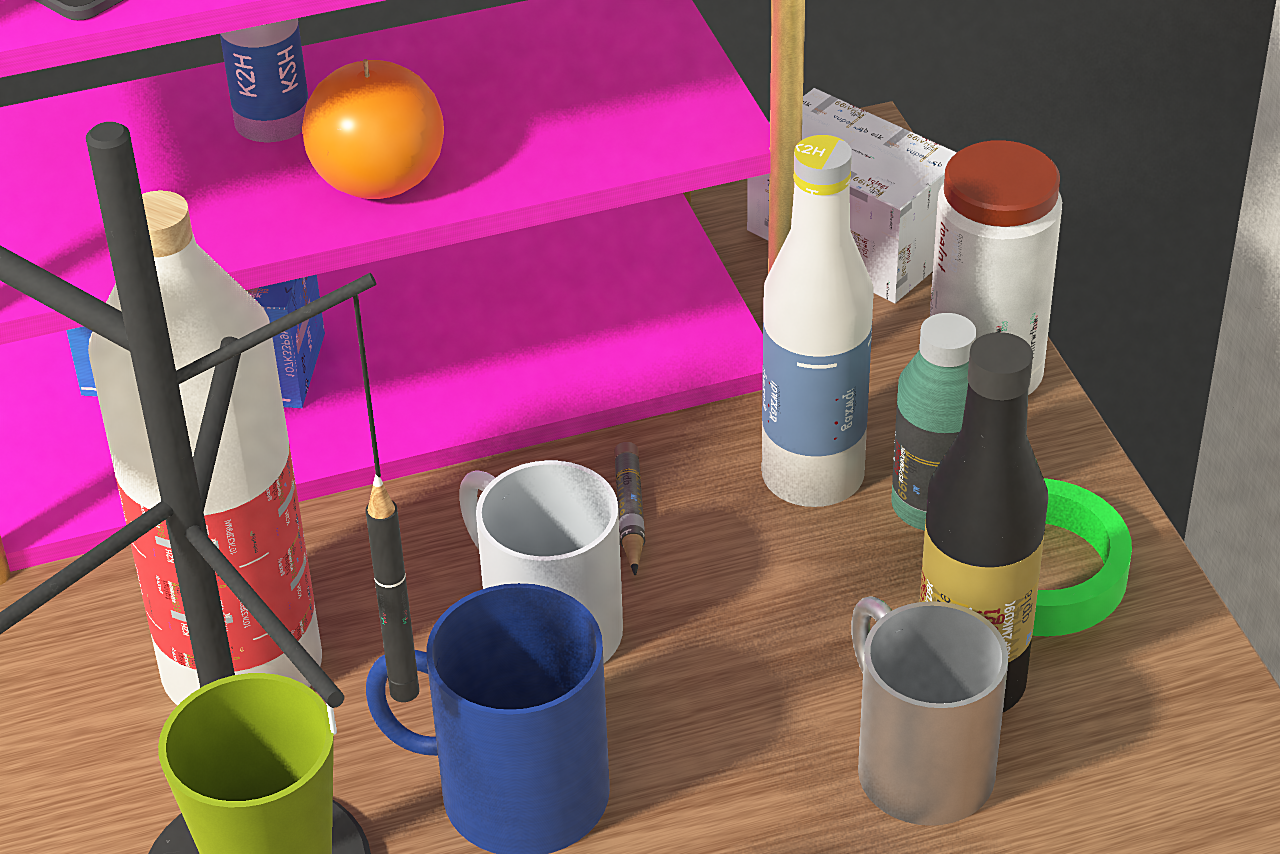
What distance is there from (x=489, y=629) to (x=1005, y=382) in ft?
0.955

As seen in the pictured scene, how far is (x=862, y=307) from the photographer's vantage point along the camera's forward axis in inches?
55.16

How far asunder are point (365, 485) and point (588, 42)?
29.2 cm

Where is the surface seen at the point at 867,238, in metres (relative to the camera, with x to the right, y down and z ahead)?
(0.141, -0.117, 1.601)

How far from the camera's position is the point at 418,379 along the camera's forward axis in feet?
5.103

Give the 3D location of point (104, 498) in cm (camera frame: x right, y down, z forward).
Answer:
(-30.8, 4.1, 148.6)

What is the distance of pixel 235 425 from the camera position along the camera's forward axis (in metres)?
1.245

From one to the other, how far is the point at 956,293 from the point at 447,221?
30.2 cm

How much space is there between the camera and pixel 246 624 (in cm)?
133.1

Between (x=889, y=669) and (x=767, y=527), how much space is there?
0.565 feet

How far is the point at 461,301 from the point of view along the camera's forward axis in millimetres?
1608

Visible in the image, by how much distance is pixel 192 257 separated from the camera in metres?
1.211

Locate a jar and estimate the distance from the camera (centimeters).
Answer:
(999, 242), 145.4 centimeters

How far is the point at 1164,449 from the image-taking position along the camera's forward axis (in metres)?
2.398

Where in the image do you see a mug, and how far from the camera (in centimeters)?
[515,753], 125.3 centimeters

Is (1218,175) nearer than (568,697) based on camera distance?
No

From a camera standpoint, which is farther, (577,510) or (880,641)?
(577,510)

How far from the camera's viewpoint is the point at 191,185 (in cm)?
143.3

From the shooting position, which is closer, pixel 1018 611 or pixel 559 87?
pixel 1018 611
